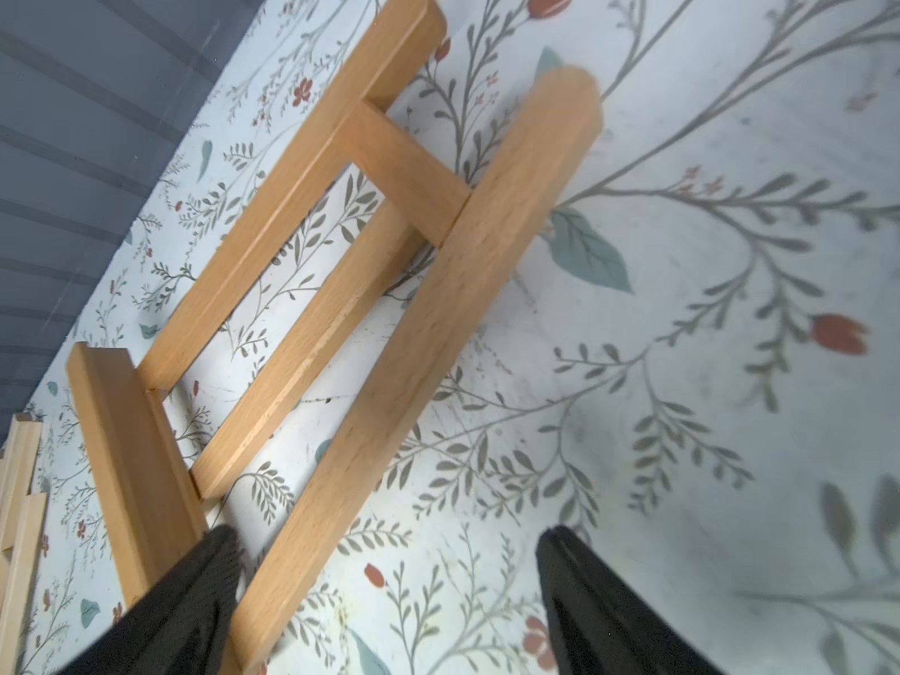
For the bare wooden A-frame easel at pixel (x=480, y=226), give the up-or-down offset from the gripper's boresight in the wrist image. I need it in cm. Answer in a sentence.
Answer:
The up/down move of the end effector in its own frame that lines it up with the bare wooden A-frame easel at pixel (x=480, y=226) is 6.5 cm up.
how far in front of the tool tip is the bare wooden A-frame easel at pixel (x=480, y=226), along the approach
I need it in cm. Answer in a sentence.
Answer:
Along the tool axis, the bare wooden A-frame easel at pixel (x=480, y=226) sits beyond the tool tip by 4.4 cm.
lateral delta fingertips to the bare wooden A-frame easel at pixel (x=480, y=226)
I need it in cm. Answer in a sentence.
Answer:
The lateral move that lines the hand up with the bare wooden A-frame easel at pixel (x=480, y=226) is 2.3 cm to the right.
